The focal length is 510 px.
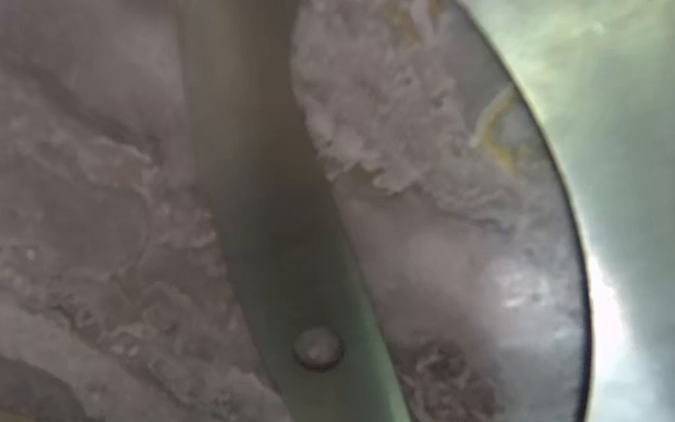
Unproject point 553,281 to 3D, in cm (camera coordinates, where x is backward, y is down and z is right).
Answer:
(-8.3, 1.0, 3.3)

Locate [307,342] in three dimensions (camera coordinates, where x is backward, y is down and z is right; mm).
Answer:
(-84, 20, -5)

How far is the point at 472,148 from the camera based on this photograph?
74mm

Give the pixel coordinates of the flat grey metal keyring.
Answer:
(252, 212)

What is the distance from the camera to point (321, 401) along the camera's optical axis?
8.8 cm

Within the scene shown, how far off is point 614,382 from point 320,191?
5.9cm

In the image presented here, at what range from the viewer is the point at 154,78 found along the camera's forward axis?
0.221 ft

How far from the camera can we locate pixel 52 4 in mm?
63

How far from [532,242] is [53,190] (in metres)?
0.07

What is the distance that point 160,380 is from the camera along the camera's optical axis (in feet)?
0.28

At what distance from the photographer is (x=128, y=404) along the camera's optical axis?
3.35 inches

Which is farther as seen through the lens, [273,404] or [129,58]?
[273,404]

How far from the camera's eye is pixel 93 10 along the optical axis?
0.06 metres

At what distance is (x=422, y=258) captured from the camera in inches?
3.15

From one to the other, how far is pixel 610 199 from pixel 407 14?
0.04 meters
